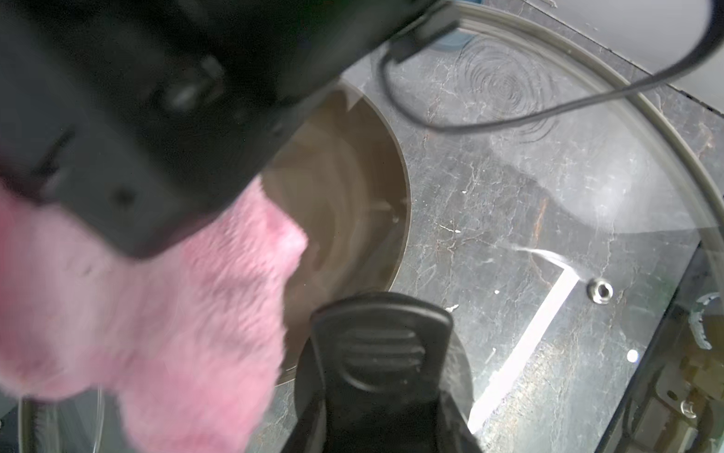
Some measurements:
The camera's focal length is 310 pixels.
- Distance of pixel (545, 205) from the lens, in millimeters? Digits only.
= 370
- If I drew a straight line from pixel (545, 205) to pixel (617, 177), how long would it be, in millimeters? Digits only.
= 103
- Please estimate how far pixel (467, 334) lies from pixel (701, 152). (in millimeters) Digits only.
= 386
- i need the depth for pixel (563, 160)
(in millimeters) Digits only.
= 383
